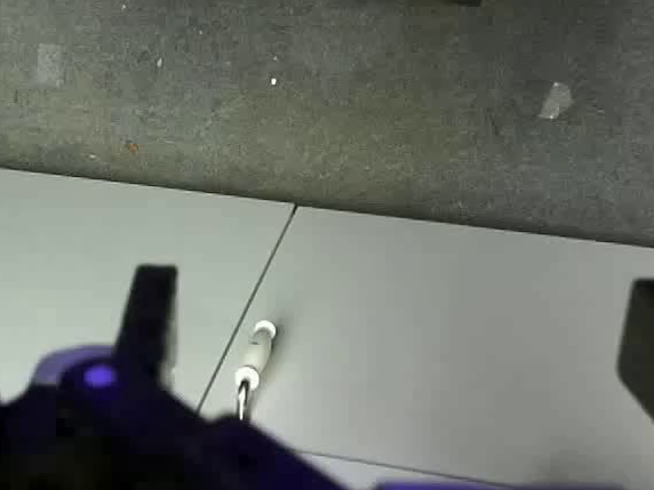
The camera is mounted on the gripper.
camera to pixel (161, 192) distance pls
A. 23.3 cm
B. 102.3 cm
C. 48.8 cm
D. 214.3 cm
-> B. 102.3 cm
how far away is pixel (66, 392) from the camera in this shot
A. 11.0 cm
B. 5.1 cm
-> A. 11.0 cm
Give an estimate of the distance between pixel (161, 192) and pixel (465, 137).
A. 75.1 cm
B. 37.9 cm
C. 53.3 cm
-> B. 37.9 cm
Tell me the distance from the viewpoint to pixel (516, 450).
A. 198.5 cm
B. 129.4 cm
C. 84.3 cm
D. 55.0 cm
-> D. 55.0 cm
Which object has the greater depth, pixel (146, 66) or pixel (185, 307)?
A. pixel (146, 66)
B. pixel (185, 307)
-> A. pixel (146, 66)
How far does pixel (142, 142) lie from the point of view of this shot?
A. 161.9 cm
B. 108.5 cm
C. 72.7 cm
D. 241.6 cm
-> B. 108.5 cm
